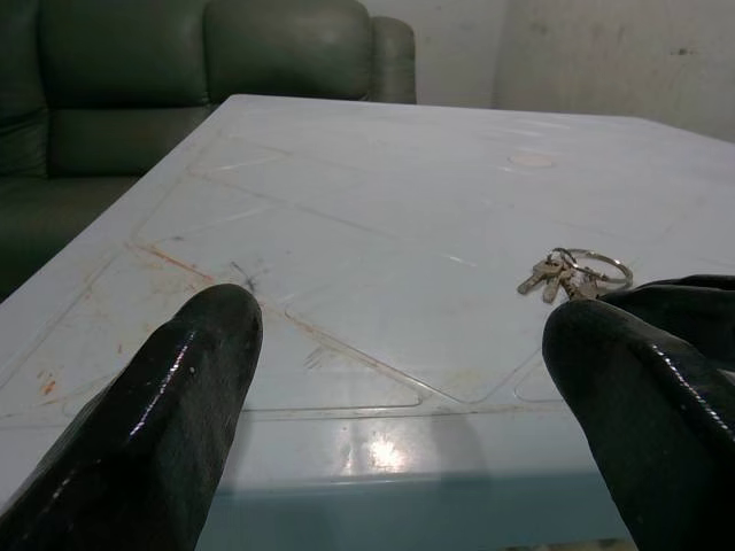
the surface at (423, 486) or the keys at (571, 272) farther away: the keys at (571, 272)
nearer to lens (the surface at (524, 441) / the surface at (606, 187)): the surface at (524, 441)
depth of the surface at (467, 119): 73.8 cm
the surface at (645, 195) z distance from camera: 43.4 cm
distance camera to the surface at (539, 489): 16.2 cm
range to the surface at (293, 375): 19.4 cm
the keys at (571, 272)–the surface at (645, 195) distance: 21.6 cm
